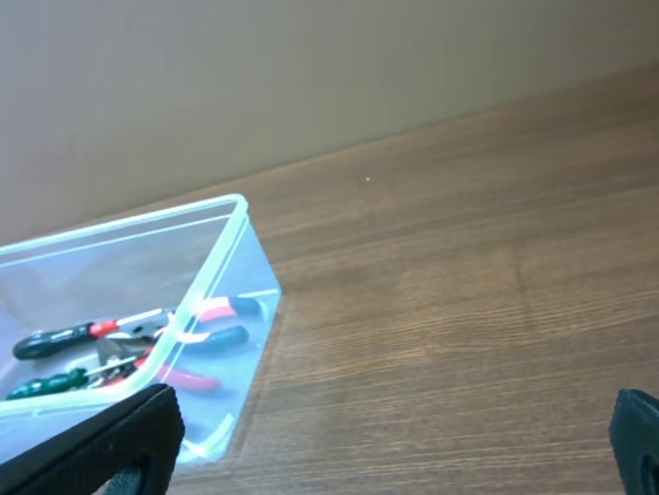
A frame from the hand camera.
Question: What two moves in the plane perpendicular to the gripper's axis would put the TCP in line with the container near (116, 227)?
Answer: left by 0.244 m, then down by 0.073 m

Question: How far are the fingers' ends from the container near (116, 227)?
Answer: 0.378 m

